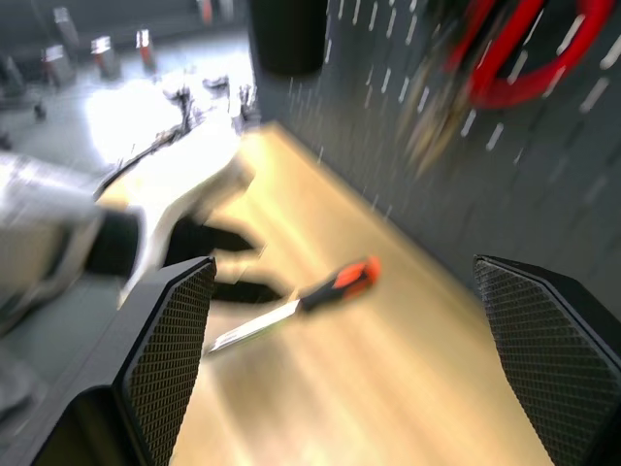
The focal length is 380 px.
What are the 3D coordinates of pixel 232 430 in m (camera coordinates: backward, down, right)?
(-0.285, 0.148, -0.056)

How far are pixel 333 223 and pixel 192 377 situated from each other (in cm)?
35.3

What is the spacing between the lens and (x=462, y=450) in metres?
0.264

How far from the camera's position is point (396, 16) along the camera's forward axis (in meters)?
0.290

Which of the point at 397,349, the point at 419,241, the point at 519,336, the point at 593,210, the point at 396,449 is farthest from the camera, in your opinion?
the point at 419,241

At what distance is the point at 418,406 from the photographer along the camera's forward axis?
28.7cm

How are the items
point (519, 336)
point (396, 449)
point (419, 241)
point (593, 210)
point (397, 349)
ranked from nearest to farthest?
point (519, 336) < point (593, 210) < point (396, 449) < point (397, 349) < point (419, 241)

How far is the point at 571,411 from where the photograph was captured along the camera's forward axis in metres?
0.067

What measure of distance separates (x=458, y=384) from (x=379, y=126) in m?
0.238

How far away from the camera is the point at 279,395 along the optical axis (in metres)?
0.300

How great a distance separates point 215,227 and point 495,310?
7.46 inches

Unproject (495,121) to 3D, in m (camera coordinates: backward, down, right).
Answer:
(-0.257, -0.075, 0.127)

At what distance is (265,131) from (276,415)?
1.375 ft

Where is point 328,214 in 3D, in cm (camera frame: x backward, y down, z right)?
(-44.3, -2.2, 2.5)

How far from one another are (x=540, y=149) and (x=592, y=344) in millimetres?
213

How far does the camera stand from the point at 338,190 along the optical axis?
0.473 meters

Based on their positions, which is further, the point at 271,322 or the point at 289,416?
the point at 271,322

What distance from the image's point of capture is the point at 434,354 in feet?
1.029

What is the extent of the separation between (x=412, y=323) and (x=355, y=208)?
15.9 centimetres

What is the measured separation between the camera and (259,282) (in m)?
0.260

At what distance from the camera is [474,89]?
0.250 m

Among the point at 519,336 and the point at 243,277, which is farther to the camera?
the point at 243,277

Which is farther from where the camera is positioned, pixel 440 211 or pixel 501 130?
pixel 440 211
